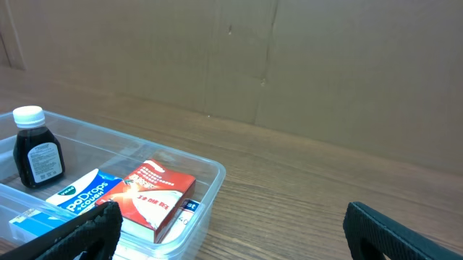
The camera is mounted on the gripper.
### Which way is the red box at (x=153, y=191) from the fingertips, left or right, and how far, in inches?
It's 3 in to the left.

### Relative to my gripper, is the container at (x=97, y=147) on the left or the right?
The answer is left.

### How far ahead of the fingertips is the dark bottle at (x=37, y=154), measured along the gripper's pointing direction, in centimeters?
Estimated 20 cm.

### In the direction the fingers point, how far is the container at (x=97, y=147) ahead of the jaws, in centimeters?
The container at (x=97, y=147): 22 cm.

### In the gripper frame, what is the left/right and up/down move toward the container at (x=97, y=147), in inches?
To line the gripper up with the container at (x=97, y=147) in its own frame, it should move 8 in to the left and 4 in down.

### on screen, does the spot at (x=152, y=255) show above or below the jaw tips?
In the image, the spot at (x=152, y=255) is below the jaw tips.

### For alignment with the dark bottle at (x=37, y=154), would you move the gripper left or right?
Left, judging by the image.

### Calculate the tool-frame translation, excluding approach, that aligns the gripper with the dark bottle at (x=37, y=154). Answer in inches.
Move the gripper 10 in to the left and 4 in down.

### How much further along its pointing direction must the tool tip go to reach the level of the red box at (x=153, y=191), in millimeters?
Close to 132 mm.

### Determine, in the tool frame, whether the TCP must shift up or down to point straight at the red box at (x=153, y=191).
In the tool frame, pointing straight at the red box at (x=153, y=191) requires the gripper to move down.

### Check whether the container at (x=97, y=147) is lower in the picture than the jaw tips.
No.

